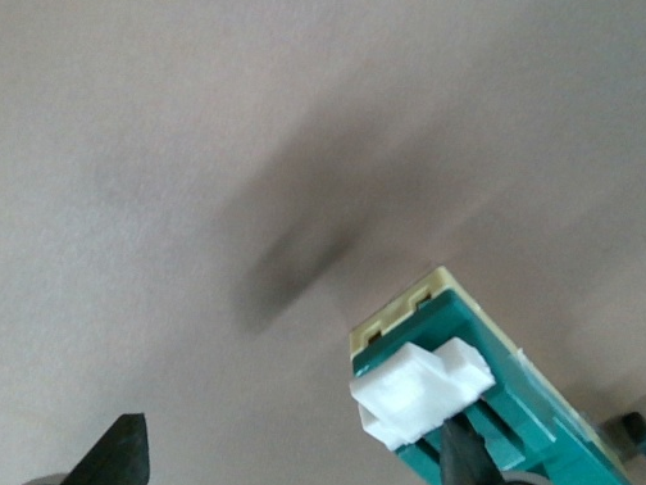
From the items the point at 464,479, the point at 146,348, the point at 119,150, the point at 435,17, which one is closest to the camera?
the point at 464,479

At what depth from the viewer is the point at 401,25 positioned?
0.144 metres

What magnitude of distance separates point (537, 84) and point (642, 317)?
9.4 cm

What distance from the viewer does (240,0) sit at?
144 mm

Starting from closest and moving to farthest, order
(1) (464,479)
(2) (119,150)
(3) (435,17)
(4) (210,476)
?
1. (1) (464,479)
2. (3) (435,17)
3. (2) (119,150)
4. (4) (210,476)

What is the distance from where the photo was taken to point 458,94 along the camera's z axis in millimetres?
151

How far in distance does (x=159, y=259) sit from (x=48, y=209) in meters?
0.042

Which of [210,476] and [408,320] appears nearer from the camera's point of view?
[408,320]

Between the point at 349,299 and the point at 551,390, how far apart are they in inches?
3.21

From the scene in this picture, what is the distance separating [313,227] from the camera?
17.0 centimetres

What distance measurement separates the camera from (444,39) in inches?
5.70

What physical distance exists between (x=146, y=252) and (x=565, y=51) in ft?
0.493

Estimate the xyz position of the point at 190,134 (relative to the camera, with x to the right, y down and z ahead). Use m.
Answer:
(-0.043, -0.035, 0.160)

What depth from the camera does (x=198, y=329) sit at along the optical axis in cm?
18.8

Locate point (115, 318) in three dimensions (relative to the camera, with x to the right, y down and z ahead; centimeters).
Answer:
(-7.9, 2.9, 18.8)

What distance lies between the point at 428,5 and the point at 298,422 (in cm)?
16.0

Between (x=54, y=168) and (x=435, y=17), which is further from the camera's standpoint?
(x=54, y=168)

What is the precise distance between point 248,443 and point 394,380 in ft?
0.326

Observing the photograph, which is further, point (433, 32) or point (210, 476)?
point (210, 476)

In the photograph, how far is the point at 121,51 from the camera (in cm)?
15.1

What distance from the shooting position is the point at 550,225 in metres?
0.165

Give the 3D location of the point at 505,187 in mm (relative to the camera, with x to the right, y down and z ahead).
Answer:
(59, -18, 161)

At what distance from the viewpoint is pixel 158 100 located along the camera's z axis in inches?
6.14
